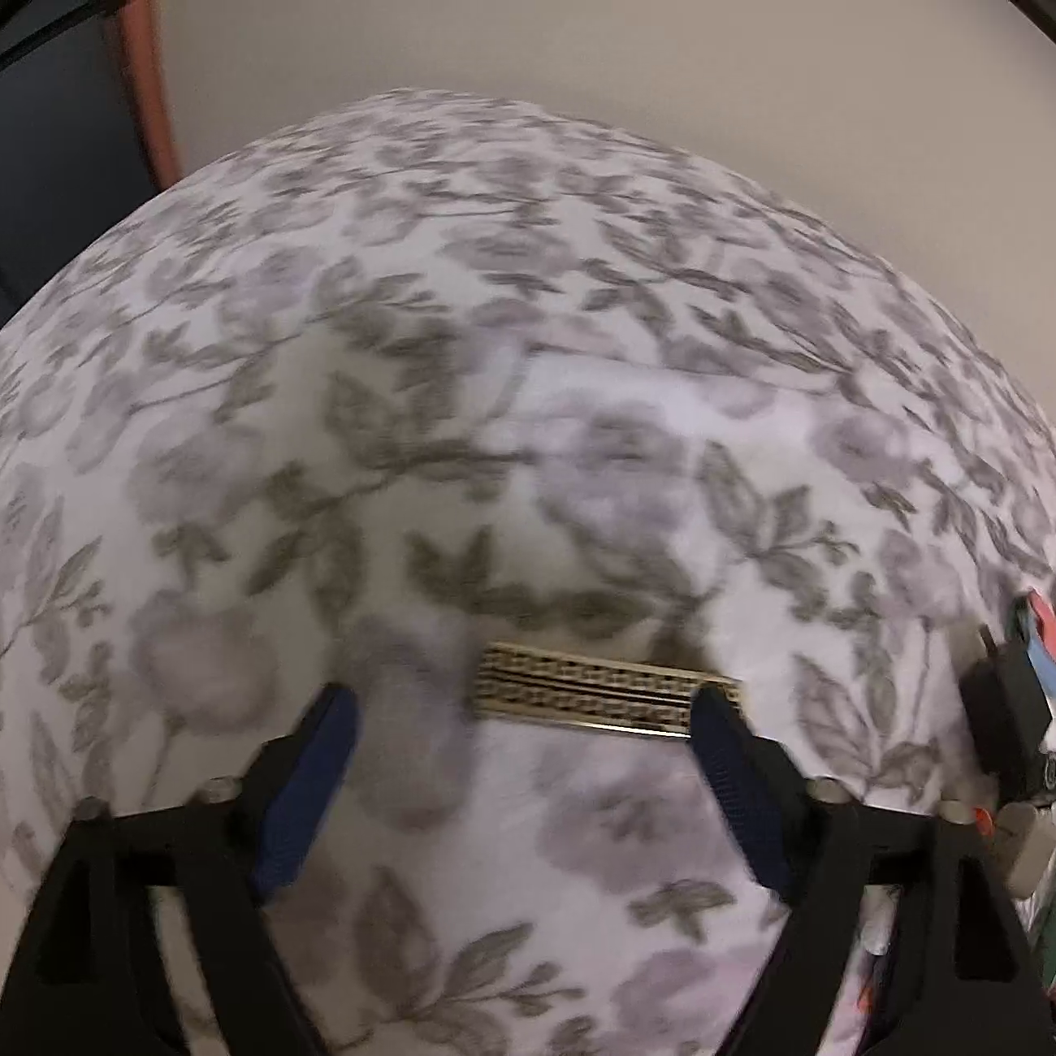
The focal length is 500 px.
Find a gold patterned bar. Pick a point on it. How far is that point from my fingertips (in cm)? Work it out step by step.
Where the fingertips would meet: at (518, 688), depth ≈ 13.1 cm
Gold patterned bar: at (599, 690), depth ≈ 14.8 cm
Forward = object depth − fingertip depth = 14.8 − 13.1 = 1.7 cm
Right of the fingertips ≈ 2.5 cm
Down from the fingertips ≈ 0.5 cm
Distance = √(forward² + right² + down²) = √(1.7² + 2.5² + 0.5²) = 3.1 cm
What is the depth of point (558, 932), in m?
0.120
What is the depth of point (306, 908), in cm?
11.6
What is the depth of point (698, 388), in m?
0.194
